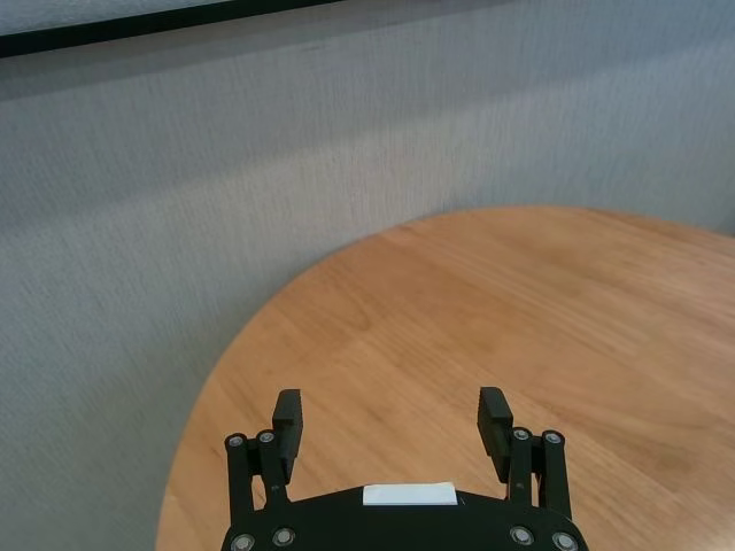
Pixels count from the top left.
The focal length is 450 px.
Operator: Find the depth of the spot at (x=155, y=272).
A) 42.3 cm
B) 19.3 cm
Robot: A
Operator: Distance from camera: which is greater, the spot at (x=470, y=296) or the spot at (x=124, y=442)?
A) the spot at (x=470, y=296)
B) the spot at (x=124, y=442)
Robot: B
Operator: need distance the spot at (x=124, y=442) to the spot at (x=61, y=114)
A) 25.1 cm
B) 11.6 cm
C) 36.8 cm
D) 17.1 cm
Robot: C
